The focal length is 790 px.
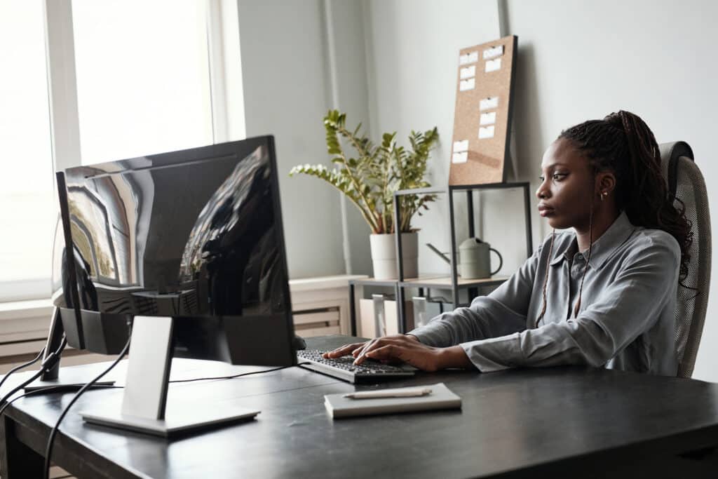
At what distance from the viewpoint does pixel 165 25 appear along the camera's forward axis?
156 inches

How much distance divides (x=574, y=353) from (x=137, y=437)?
0.82 metres

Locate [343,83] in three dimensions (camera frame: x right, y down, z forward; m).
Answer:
(-0.08, -0.81, 4.11)

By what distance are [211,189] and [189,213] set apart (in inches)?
2.3

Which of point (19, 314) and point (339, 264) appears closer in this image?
point (19, 314)

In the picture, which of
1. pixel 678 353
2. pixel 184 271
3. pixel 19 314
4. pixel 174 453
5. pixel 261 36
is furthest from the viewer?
pixel 261 36

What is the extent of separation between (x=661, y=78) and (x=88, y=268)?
1.92m

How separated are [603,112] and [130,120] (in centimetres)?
222

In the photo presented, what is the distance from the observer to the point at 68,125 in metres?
3.60

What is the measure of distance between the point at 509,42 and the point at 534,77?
169 mm

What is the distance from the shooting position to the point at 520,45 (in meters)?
3.15

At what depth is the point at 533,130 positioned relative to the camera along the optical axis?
311 centimetres

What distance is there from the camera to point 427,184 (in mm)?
3549

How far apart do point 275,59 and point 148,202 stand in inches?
110

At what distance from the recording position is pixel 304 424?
117cm

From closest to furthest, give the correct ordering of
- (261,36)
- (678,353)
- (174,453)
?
(174,453) → (678,353) → (261,36)

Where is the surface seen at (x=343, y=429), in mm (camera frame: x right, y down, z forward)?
(-22, 269, 1125)

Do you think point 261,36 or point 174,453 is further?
point 261,36

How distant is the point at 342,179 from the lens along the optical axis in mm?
3600

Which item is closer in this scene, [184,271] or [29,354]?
[184,271]

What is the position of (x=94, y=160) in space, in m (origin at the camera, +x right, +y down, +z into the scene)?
(-1.25, -0.37, 3.76)

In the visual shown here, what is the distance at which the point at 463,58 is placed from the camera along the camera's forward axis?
334cm

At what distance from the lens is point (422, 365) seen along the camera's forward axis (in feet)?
5.07
